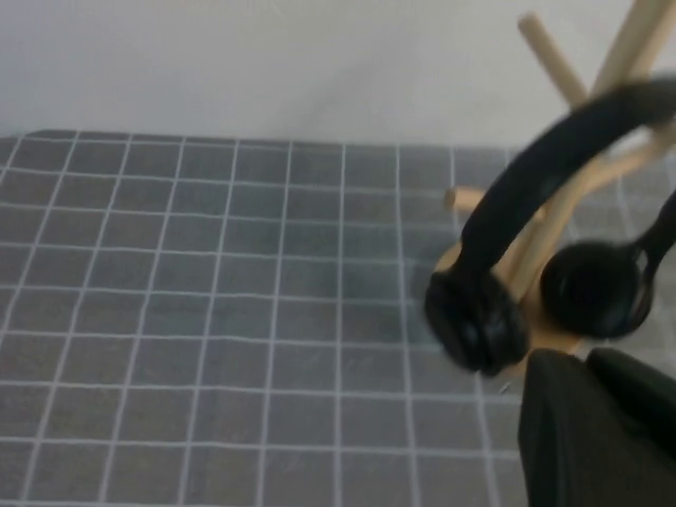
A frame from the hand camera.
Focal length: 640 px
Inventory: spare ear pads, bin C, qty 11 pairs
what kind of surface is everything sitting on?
It's a grey surface with a grid of pale lines, like tiles.

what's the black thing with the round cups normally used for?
Listening to audio

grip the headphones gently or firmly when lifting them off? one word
Gently

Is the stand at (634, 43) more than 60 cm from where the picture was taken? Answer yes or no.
no

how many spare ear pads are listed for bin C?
11 pairs

